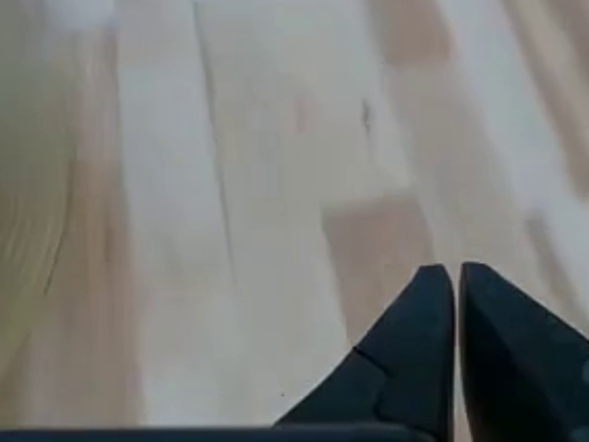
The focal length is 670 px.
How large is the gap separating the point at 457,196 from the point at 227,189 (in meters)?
0.11

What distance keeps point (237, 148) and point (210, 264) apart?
0.06 meters

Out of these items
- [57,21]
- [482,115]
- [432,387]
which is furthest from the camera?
[57,21]

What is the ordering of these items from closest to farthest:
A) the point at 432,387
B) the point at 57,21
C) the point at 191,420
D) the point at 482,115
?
the point at 432,387, the point at 191,420, the point at 482,115, the point at 57,21

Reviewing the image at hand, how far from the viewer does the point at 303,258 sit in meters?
0.31

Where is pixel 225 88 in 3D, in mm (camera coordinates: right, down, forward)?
(-35, -70, 357)

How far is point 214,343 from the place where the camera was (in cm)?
29.7

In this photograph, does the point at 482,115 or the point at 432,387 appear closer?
the point at 432,387

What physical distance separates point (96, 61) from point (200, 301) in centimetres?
15.4

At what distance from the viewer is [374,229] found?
1.020 ft

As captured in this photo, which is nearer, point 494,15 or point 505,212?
point 505,212

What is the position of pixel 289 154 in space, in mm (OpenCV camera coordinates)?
(-2, -33, 335)

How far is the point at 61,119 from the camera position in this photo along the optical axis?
0.36m

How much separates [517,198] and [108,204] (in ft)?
0.64

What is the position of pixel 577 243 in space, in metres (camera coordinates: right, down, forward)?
(0.130, 0.011, 0.294)

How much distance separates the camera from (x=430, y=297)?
3.55 inches

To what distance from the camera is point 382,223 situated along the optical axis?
1.022 feet

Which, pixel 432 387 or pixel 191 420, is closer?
pixel 432 387

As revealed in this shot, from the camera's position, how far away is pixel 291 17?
0.37 m

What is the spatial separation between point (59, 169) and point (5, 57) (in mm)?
84

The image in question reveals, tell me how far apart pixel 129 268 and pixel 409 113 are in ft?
0.50

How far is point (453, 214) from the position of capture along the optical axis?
0.31 metres

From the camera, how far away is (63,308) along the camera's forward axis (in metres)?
0.31
